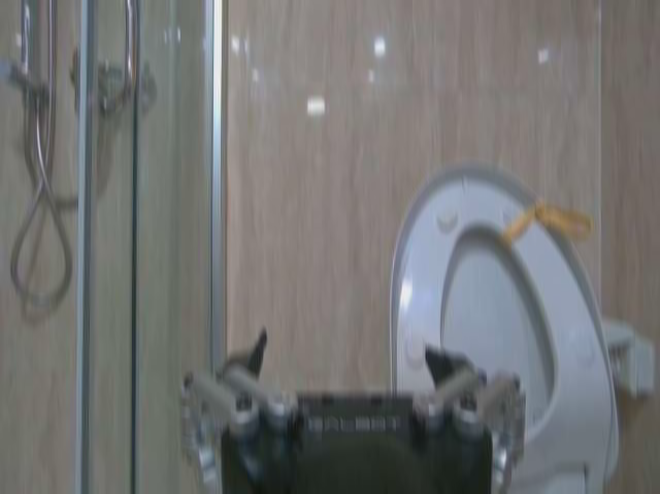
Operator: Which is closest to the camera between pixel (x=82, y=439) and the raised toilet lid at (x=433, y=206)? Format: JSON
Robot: {"estimate": "pixel (x=82, y=439)"}
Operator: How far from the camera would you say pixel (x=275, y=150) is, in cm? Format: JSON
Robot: {"estimate_cm": 94.0}
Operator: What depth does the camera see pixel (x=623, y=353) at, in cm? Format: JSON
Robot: {"estimate_cm": 84.0}
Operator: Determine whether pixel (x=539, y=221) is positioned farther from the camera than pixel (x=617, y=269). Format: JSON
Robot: {"estimate": false}
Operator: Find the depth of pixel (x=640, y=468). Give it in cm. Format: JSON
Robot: {"estimate_cm": 83.2}
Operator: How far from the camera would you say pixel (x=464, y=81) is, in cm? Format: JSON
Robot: {"estimate_cm": 95.4}
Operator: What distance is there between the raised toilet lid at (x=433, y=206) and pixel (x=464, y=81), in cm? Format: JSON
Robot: {"estimate_cm": 43.5}
